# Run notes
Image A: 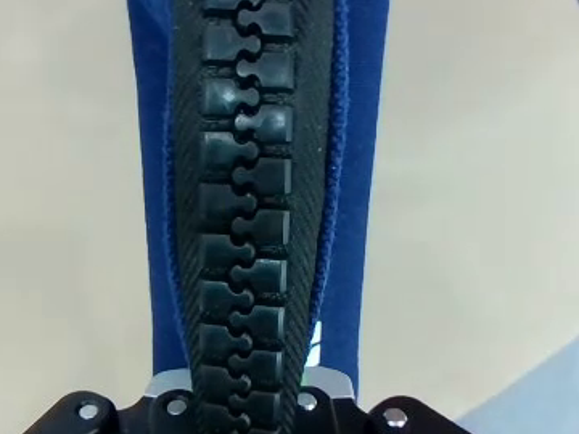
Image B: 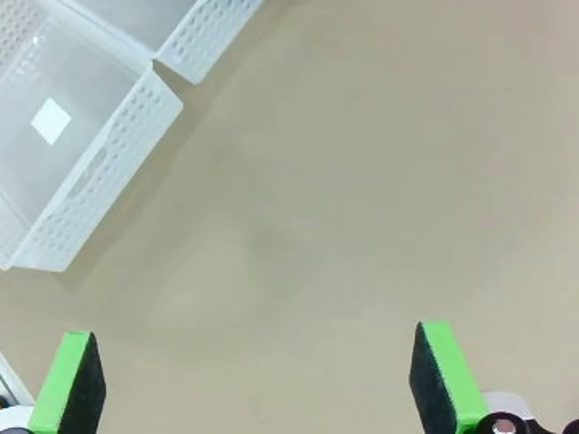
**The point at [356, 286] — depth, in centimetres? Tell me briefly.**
Depth: 41.4 cm.

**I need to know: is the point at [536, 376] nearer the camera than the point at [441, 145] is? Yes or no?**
Yes

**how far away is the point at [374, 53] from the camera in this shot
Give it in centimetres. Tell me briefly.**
Close to 45.8 cm.

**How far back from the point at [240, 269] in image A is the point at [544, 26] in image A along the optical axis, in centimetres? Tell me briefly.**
28.8 cm farther.

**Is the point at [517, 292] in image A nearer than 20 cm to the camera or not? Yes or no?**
No

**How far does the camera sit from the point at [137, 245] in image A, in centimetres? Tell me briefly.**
About 36.6 cm.

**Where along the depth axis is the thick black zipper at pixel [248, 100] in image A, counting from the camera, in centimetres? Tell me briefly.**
Approximately 7.5 cm.

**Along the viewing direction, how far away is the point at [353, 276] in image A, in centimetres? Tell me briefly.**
I'd estimate 13.4 cm.

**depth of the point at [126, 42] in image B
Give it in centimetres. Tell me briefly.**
Maybe 46.0 cm.

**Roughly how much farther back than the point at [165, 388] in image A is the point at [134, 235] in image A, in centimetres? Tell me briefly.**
Depth difference is 24.9 cm.

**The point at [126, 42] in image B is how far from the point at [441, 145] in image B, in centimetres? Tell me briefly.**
Estimated: 26.8 cm.

